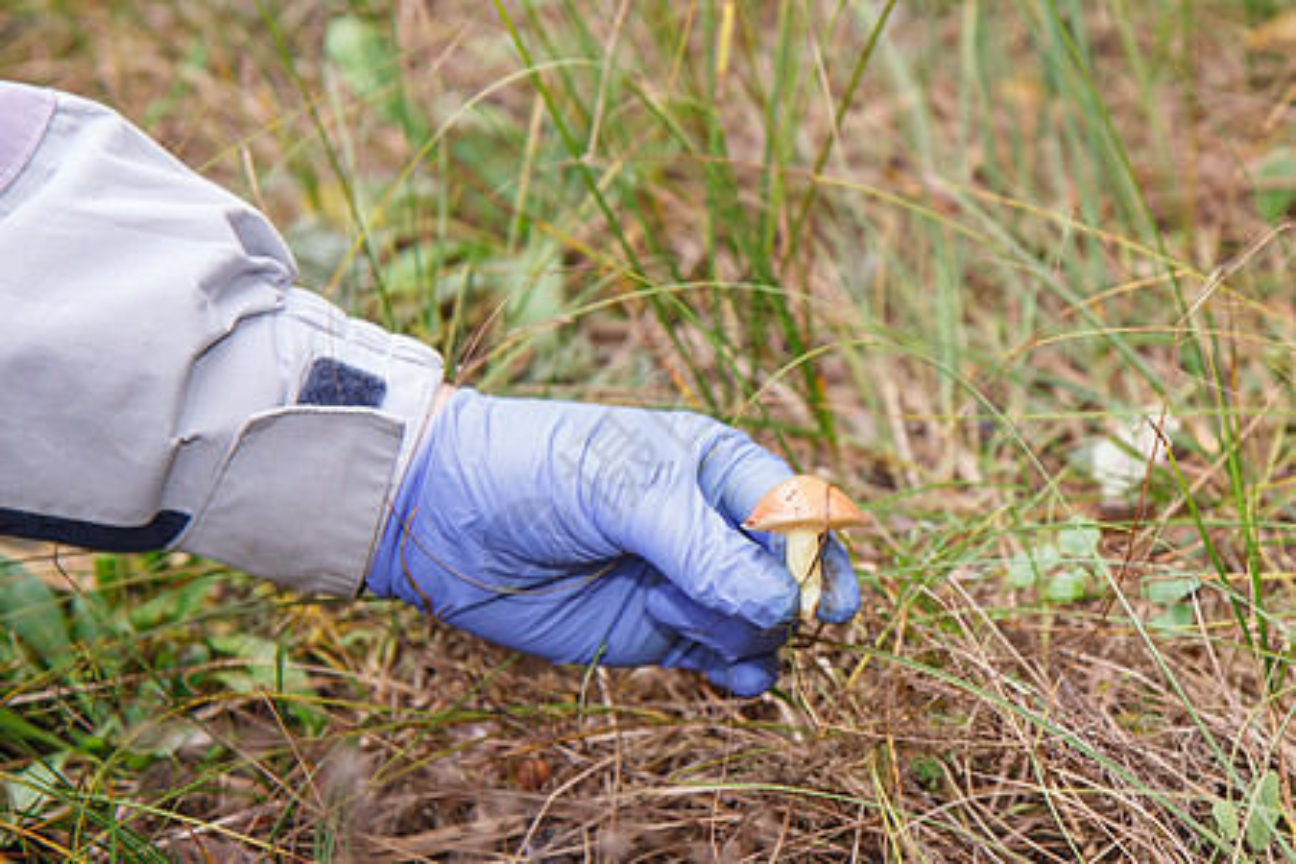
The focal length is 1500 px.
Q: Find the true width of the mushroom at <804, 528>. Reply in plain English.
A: A gripper closing on the mushroom at <804, 528> needs an opening of about 4.4 cm.
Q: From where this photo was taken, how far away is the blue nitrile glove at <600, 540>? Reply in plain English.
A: From the viewpoint of this photo, the blue nitrile glove at <600, 540> is 50.3 cm away.
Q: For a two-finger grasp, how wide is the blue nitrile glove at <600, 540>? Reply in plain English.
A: The physical width of the blue nitrile glove at <600, 540> comes out to 8.7 cm.
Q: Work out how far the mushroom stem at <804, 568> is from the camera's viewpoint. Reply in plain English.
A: The range from the camera to the mushroom stem at <804, 568> is 47.6 cm.
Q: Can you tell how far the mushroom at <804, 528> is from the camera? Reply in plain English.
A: The mushroom at <804, 528> appears at a camera distance of 46.2 cm.
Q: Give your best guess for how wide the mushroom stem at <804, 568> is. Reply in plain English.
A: Measured across, the mushroom stem at <804, 568> comes to 1.0 cm.
